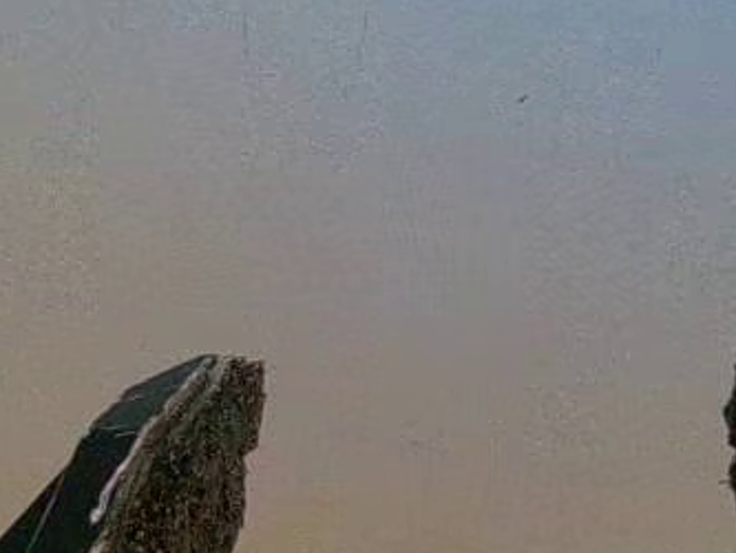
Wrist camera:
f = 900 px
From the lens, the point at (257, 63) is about 24.2 cm away.
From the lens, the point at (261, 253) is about 26.8 cm away.
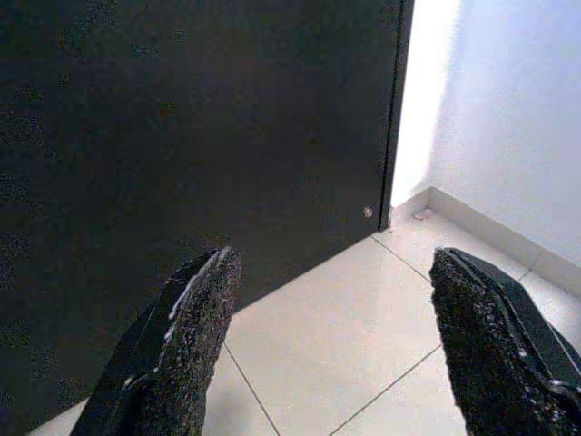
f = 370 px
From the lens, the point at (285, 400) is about 85.5 cm away.
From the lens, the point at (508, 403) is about 6.9 cm away.
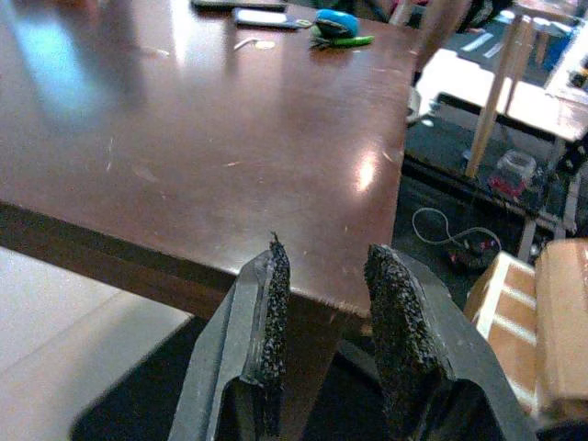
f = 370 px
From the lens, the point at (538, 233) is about 138.7 cm away.
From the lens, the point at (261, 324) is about 7.6 cm away.
